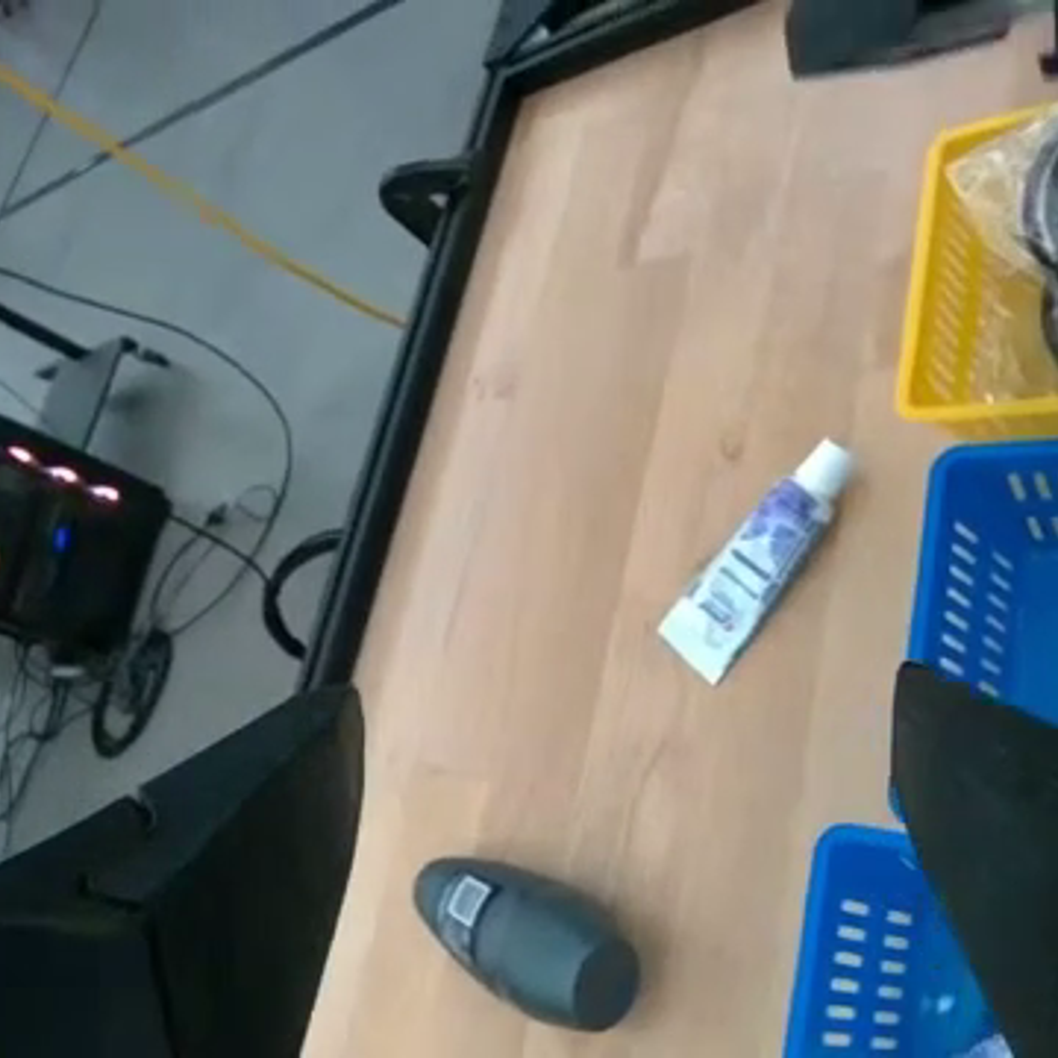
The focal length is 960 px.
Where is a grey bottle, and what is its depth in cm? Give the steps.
Pixel: (533, 941)
Endpoints: (494, 992), (559, 883)
Apparent span = sqrt((559 - 494)^2 + (992 - 883)^2) = 127 px
Actual span ≈ 4.4 cm
Depth = focal length * actual span / apparent span = 960 * 4.4 / 127 = 33.3 cm
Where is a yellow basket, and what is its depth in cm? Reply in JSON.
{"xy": [944, 295], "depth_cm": 31.7}
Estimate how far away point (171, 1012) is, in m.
0.063
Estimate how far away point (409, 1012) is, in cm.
40.0
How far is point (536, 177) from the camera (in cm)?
56.8
